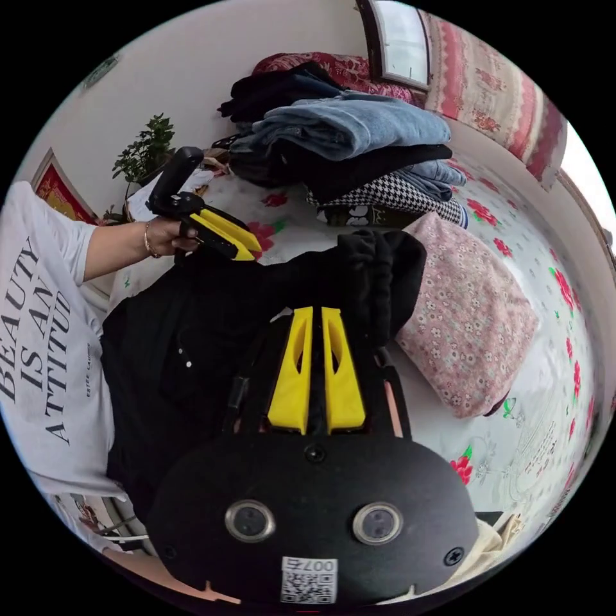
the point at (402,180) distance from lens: 24.8 cm.
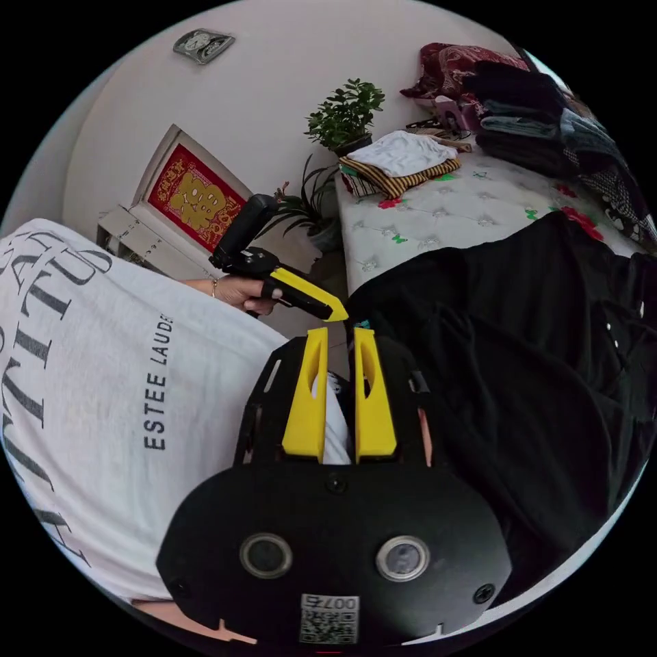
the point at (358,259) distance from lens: 43.5 cm.
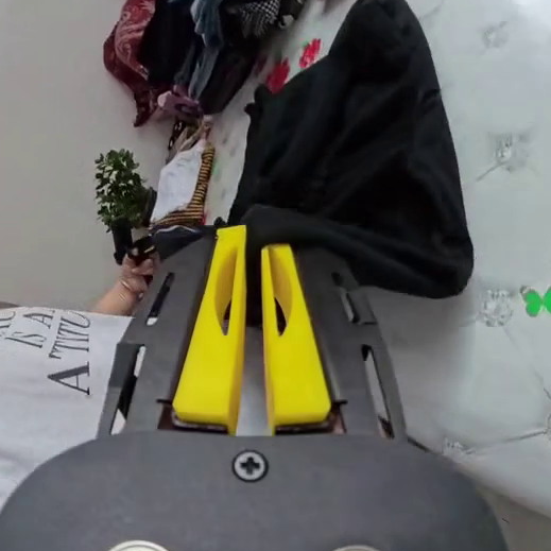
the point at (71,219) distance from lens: 157.0 cm.
